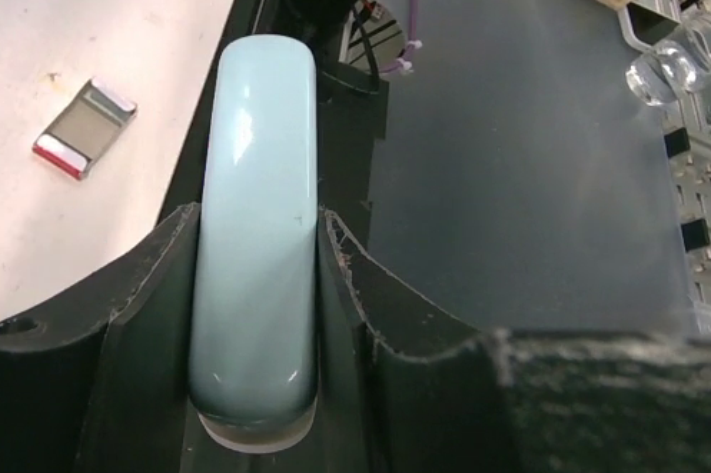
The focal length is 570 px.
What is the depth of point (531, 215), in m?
0.53
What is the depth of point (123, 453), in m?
0.08
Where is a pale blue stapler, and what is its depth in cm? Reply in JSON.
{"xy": [259, 139], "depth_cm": 14.2}
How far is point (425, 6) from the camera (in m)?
0.60
